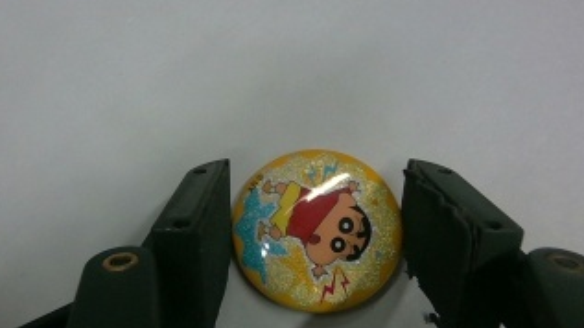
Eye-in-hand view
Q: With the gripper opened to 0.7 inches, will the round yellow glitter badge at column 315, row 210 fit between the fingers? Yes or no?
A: no
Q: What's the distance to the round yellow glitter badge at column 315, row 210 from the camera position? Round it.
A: It's roughly 9 centimetres from the lens.
